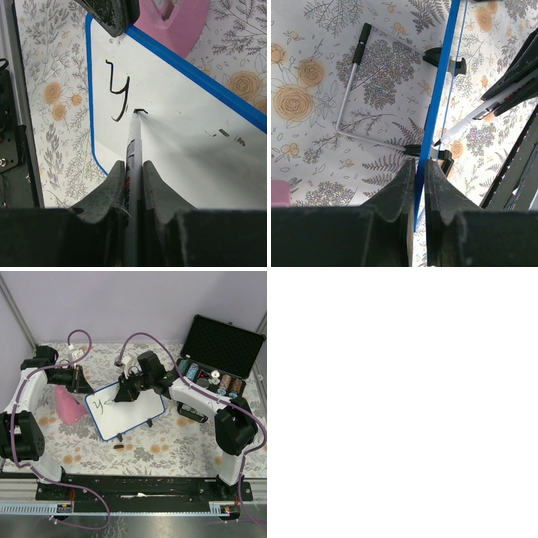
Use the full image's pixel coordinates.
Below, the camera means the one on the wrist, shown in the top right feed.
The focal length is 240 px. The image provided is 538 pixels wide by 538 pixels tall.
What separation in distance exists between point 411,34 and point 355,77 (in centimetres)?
11.5

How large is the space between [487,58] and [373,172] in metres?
0.303

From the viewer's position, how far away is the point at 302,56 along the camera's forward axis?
28.6 centimetres

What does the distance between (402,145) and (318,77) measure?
14.2 cm

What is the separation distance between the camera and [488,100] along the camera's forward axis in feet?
0.637

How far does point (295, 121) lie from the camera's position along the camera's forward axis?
11.12 inches

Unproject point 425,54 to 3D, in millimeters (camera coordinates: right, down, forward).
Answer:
(32, -120, 367)

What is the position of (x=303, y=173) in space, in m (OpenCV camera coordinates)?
(-0.115, 0.046, 0.287)

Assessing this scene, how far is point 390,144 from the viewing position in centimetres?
34.1

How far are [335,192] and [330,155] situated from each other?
4.6 centimetres

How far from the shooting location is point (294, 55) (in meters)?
0.282

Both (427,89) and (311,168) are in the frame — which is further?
(427,89)

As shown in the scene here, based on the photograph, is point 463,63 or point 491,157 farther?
point 491,157

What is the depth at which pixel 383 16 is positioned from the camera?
0.337 m

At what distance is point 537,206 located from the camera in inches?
20.92

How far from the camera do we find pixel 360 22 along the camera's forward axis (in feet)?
1.052

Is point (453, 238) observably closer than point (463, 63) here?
Yes
